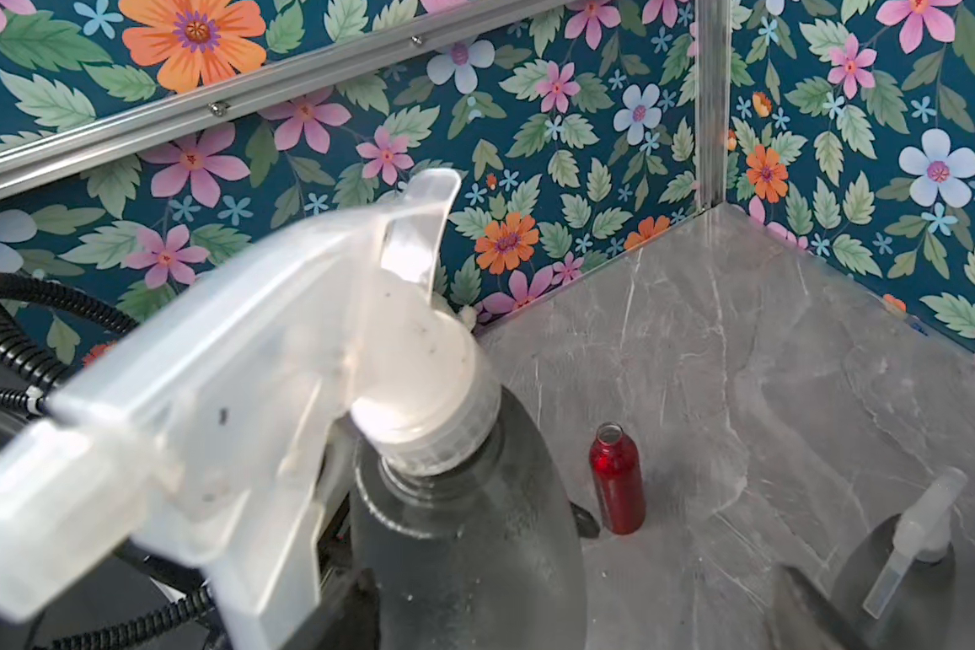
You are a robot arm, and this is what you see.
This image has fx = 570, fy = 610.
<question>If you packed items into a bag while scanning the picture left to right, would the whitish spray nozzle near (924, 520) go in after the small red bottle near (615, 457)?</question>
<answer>Yes.</answer>
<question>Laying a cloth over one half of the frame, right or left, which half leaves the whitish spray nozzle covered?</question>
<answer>Right.</answer>
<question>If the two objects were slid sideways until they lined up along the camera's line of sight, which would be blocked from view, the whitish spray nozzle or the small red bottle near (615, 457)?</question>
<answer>The small red bottle.</answer>
